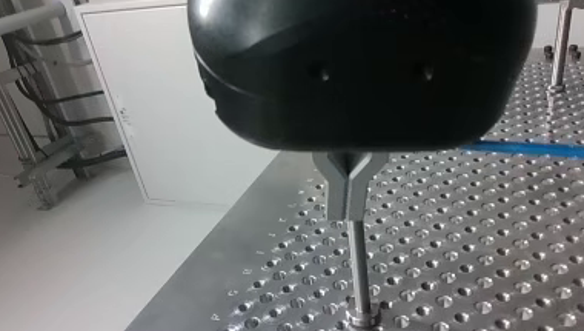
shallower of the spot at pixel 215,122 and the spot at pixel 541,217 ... The spot at pixel 541,217.
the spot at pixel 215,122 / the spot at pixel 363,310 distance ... 51 inches.
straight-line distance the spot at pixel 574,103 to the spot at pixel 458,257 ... 11 inches.
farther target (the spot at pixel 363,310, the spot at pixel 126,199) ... The spot at pixel 126,199.
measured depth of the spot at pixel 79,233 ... 67 inches.
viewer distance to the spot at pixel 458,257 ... 11 inches.
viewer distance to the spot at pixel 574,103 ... 18 inches.
